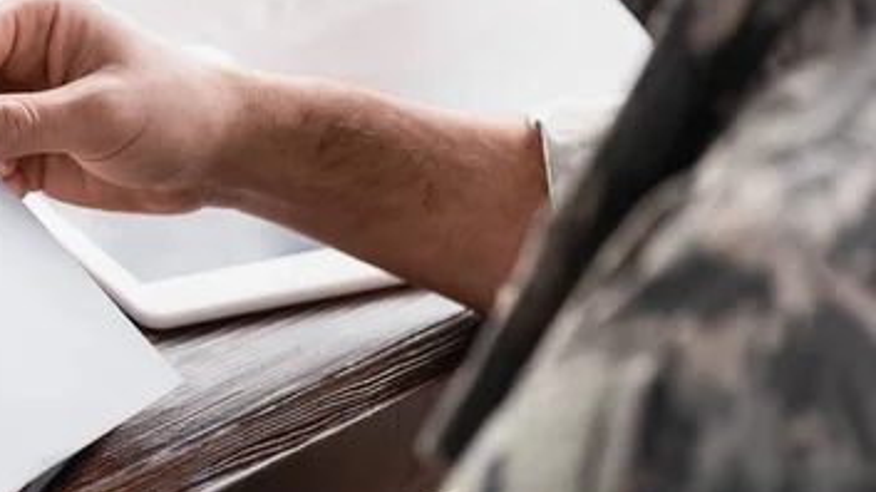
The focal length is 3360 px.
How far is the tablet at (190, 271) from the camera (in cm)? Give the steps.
Endpoints: (73, 254), (401, 283)
Physical span ≈ 15.9 cm
Apparent span = √((401 − 73)² + (283 − 254)²) = 329 px
Distance from the camera = focal length × physical span ÷ apparent span = 3360 × 15.9 ÷ 329 = 162.4 cm
